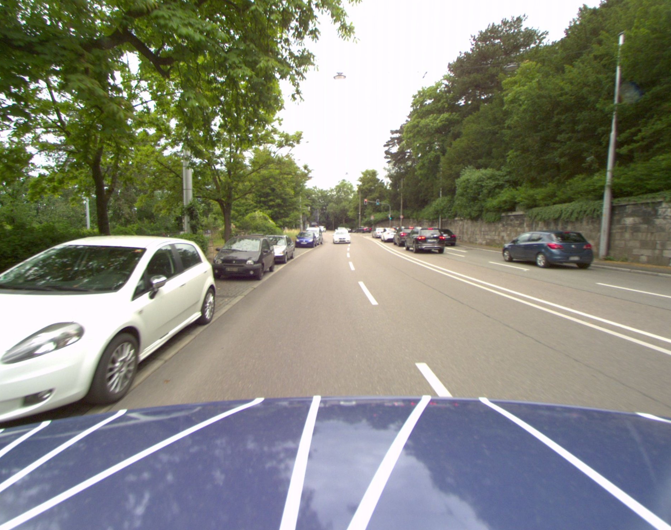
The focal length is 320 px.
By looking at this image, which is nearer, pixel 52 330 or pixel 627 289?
pixel 52 330

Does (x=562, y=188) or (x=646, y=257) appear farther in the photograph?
(x=562, y=188)

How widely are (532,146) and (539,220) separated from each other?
482 cm

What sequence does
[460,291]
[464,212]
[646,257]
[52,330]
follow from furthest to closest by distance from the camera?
[464,212] > [646,257] > [460,291] > [52,330]

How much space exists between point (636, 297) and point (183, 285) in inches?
383

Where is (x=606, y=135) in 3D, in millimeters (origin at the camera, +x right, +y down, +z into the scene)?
(13381, -6459, 16382)

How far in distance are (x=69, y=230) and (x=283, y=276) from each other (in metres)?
28.9

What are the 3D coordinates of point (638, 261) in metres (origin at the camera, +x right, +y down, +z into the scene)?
(11.50, -0.20, 13.12)

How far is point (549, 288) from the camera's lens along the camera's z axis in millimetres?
9145

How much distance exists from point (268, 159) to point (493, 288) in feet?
45.9

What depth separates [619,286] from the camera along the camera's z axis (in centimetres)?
970

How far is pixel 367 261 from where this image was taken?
1709 centimetres

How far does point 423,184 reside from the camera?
49.8 metres

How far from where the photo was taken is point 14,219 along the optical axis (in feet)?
89.3

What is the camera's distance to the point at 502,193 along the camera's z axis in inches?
969

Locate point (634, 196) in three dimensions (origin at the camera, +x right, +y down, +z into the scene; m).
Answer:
(11.68, -2.76, 13.26)

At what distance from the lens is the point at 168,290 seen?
410 centimetres

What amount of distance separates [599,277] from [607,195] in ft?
16.4

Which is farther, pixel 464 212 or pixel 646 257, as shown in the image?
pixel 464 212

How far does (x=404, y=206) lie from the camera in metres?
65.3

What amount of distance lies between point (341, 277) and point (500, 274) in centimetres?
559

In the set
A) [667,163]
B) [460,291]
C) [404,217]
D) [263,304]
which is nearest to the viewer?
[263,304]

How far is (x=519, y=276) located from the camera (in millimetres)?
11490
